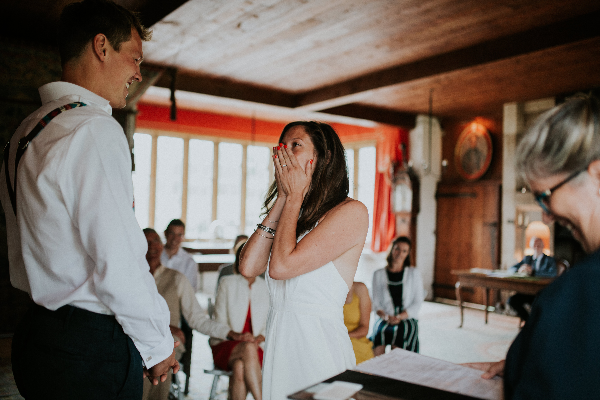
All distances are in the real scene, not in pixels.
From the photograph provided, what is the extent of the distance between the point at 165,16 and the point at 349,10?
63.8 inches

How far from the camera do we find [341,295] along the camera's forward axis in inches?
60.7

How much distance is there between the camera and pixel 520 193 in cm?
739

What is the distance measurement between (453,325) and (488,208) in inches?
97.5

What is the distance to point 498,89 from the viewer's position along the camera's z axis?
660cm

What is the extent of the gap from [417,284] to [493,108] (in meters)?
4.93

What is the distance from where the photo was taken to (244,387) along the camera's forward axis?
2975 mm

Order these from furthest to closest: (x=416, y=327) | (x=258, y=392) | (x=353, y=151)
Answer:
1. (x=353, y=151)
2. (x=416, y=327)
3. (x=258, y=392)

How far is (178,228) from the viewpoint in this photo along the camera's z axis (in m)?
4.62

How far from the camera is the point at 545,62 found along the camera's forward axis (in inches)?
209

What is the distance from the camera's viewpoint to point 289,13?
13.5ft

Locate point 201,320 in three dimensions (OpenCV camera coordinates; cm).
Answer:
(-69, 84, 316)

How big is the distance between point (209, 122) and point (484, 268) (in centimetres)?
650

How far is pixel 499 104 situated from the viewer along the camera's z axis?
7625 mm

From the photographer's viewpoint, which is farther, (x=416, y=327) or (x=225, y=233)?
(x=225, y=233)

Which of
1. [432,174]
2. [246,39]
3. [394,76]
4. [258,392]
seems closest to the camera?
[258,392]

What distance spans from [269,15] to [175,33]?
1.09m

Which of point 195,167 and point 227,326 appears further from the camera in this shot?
point 195,167

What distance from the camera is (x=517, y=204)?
24.2 ft

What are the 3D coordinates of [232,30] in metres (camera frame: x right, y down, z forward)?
(-0.68, -1.71, 4.56)

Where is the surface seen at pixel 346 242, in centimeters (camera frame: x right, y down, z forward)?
(15, 14, 150)

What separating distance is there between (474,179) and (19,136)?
27.1ft

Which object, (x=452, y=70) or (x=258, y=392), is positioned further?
(x=452, y=70)
